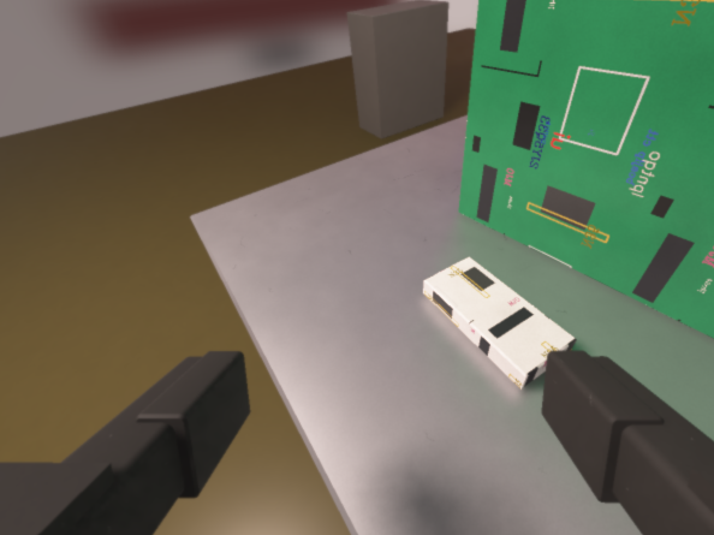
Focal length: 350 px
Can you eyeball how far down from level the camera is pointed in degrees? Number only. 42
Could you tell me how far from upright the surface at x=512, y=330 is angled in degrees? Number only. 90
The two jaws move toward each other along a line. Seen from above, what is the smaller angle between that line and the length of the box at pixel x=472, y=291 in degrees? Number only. 57
